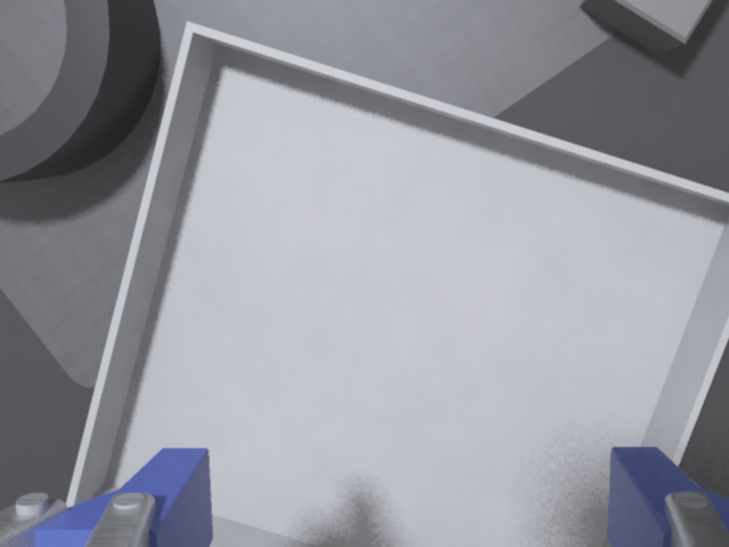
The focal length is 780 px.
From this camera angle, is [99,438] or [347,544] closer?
[99,438]

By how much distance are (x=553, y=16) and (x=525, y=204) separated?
0.225 ft

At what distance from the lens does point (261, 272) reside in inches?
11.84

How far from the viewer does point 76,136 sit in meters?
0.26

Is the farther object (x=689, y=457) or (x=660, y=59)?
(x=689, y=457)

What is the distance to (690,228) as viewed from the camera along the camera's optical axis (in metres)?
0.29

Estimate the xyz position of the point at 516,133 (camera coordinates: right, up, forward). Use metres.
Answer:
(0.050, 0.046, 0.255)

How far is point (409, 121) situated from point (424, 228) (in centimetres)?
4.0

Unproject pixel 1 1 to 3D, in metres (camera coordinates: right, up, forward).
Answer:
(-0.132, 0.099, 0.294)

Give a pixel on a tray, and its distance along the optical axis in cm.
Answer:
(403, 312), 30.0 cm

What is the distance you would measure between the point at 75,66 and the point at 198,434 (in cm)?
14.6

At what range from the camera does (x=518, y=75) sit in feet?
0.93

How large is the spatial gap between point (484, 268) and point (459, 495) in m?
0.09

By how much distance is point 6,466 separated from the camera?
32.5cm

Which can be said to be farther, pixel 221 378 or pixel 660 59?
pixel 221 378

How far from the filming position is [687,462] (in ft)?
1.00

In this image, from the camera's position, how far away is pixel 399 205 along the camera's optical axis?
0.29 m

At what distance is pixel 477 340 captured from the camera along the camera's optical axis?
0.30 meters
